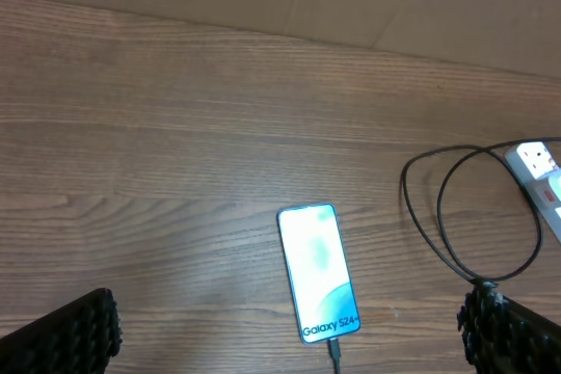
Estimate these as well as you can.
(1) A hand sweeping in sideways from the left side of the frame would come level with which one first, the phone or the white adapter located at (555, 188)?
A) the phone
B) the white adapter
Solution: A
(2) If the white adapter is towed to the left on screen, is it being pulled toward the phone?
A) no
B) yes
Solution: B
(3) Cropping in from just one edge, from which edge, bottom or top, would the white adapter survive longer than the phone?
A) top
B) bottom
Solution: B
